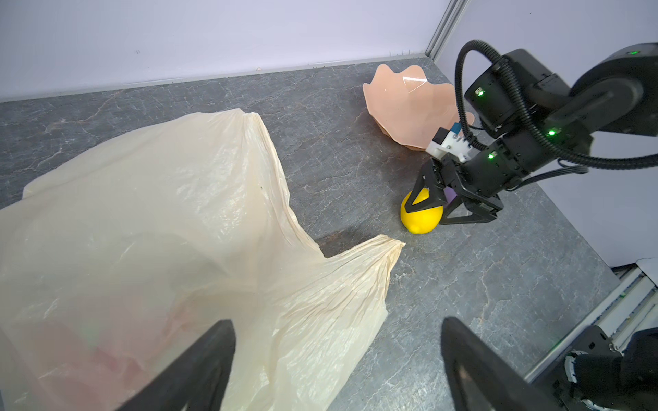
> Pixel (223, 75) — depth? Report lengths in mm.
537
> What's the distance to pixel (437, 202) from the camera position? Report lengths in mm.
318
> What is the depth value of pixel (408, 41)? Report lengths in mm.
714
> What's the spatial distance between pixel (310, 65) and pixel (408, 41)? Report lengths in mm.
327
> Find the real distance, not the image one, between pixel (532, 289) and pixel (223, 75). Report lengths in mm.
759
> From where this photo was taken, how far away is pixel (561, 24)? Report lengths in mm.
491
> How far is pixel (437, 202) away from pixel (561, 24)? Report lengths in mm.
525
